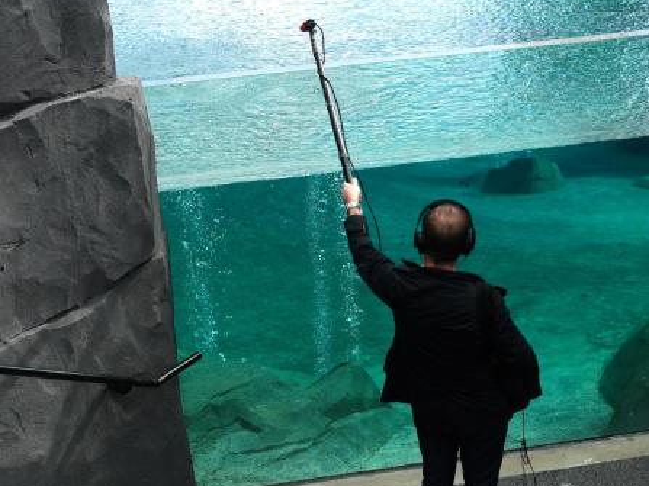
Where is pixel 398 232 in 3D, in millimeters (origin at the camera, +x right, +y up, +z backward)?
(391, 54, -7517)

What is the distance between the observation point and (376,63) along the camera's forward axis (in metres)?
6.79

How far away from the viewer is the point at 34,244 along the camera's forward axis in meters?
4.35

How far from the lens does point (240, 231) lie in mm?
6702

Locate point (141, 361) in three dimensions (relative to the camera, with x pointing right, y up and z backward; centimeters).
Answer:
(-61, -40, -482)

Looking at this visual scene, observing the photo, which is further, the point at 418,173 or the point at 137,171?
the point at 418,173

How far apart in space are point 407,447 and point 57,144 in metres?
2.47

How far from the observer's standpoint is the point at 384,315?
6.98 m

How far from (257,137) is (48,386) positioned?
7.57 ft

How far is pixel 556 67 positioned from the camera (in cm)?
686

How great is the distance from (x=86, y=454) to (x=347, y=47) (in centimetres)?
545

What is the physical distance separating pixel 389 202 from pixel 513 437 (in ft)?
5.84

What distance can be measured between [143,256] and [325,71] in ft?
6.78

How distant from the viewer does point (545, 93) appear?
677 centimetres

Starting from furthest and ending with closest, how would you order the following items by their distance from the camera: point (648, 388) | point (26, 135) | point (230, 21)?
1. point (230, 21)
2. point (648, 388)
3. point (26, 135)

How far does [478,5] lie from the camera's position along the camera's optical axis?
1077 cm

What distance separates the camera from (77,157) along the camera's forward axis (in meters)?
4.40

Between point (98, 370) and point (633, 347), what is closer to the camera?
point (98, 370)

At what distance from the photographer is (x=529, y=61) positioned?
6837 millimetres

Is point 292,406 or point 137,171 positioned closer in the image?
point 137,171

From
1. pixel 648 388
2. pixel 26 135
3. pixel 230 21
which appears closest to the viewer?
pixel 26 135

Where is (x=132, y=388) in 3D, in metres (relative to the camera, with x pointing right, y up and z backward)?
(-0.63, -0.48, -4.78)

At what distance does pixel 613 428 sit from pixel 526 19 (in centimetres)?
460
